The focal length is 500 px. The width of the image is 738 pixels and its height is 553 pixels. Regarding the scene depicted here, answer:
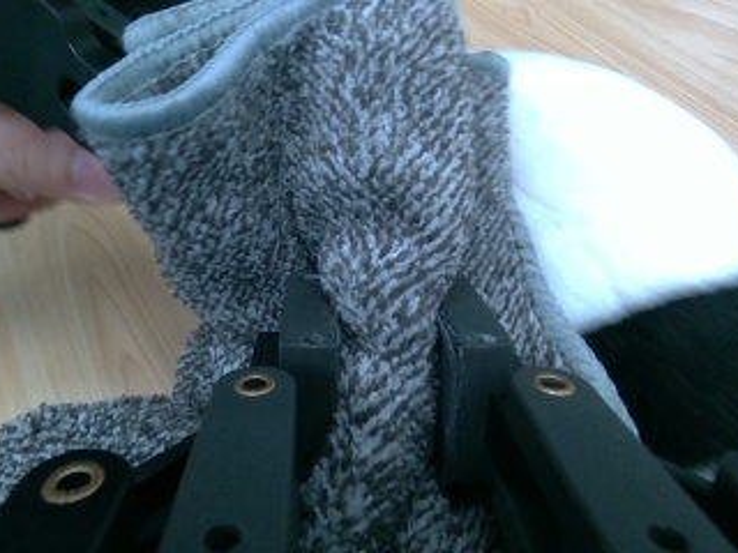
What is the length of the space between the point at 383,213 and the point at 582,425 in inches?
1.59

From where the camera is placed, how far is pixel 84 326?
0.228m

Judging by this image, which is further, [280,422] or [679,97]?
[679,97]

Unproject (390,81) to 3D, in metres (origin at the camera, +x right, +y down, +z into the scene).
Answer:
(0.003, -0.030, 0.076)

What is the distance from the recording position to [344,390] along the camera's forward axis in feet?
0.255

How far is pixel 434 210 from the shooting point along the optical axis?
0.261 ft

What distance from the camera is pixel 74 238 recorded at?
253 millimetres

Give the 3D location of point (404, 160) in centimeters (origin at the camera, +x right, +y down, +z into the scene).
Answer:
(0.5, -1.8, 7.7)

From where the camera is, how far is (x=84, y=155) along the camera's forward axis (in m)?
0.126

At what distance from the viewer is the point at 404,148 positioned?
76 millimetres

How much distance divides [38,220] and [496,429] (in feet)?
0.920

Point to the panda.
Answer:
(630, 206)

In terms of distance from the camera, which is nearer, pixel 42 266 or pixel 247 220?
pixel 247 220

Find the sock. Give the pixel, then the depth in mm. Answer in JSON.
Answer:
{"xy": [363, 231], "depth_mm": 80}

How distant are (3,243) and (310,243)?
0.831 ft

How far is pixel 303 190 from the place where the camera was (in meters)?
0.082

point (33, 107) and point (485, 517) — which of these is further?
point (33, 107)

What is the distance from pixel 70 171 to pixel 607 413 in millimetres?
135

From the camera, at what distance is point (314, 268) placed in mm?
89
